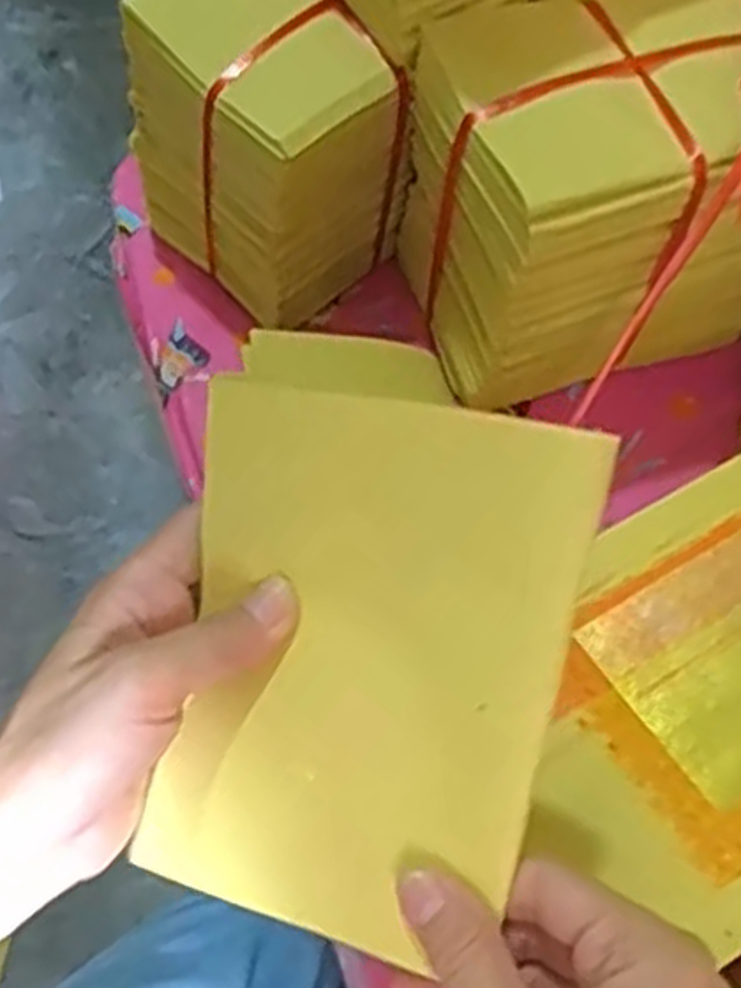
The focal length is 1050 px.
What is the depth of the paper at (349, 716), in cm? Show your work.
Endpoints: (422, 402), (323, 938)
Actual size ≈ 16.1 cm
Size in pixels = √((422 − 323)² + (938 − 402)²) = 545 px
Distance from the camera = focal length × actual size / size in pixels = 1050 × 16.1 / 545 = 31.0 cm
